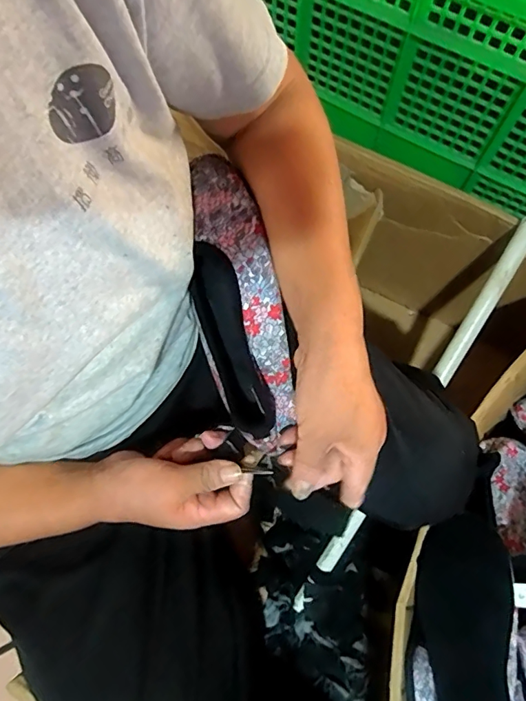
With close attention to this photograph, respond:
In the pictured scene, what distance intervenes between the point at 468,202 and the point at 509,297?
17.9 centimetres

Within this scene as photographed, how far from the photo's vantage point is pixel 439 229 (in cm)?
67.9

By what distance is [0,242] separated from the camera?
0.794 feet

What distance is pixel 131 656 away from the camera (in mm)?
369

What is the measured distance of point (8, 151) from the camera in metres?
0.223

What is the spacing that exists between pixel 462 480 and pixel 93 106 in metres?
0.397

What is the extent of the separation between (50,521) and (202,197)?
280 millimetres

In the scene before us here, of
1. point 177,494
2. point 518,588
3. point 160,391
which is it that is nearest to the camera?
point 177,494

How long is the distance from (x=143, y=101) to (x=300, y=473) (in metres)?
0.272

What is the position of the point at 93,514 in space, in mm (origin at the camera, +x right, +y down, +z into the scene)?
(-131, 127, 365)

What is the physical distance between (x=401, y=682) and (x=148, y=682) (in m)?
0.271

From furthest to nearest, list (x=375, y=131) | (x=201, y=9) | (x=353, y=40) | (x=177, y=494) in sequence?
(x=375, y=131)
(x=353, y=40)
(x=177, y=494)
(x=201, y=9)

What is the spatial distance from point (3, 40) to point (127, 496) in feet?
0.967

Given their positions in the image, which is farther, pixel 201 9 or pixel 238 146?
pixel 238 146

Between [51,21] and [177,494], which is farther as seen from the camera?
[177,494]

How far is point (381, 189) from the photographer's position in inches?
26.06

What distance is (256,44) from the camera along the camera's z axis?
31.2cm

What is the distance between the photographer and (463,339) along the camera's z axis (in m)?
0.612

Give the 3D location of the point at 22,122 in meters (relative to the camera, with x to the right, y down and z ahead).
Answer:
(-0.115, -0.109, 0.224)

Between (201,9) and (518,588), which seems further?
(518,588)

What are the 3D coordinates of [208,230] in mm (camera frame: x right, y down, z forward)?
(-43, -94, 370)

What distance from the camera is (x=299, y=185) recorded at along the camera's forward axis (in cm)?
34.7

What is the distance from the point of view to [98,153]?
0.271m
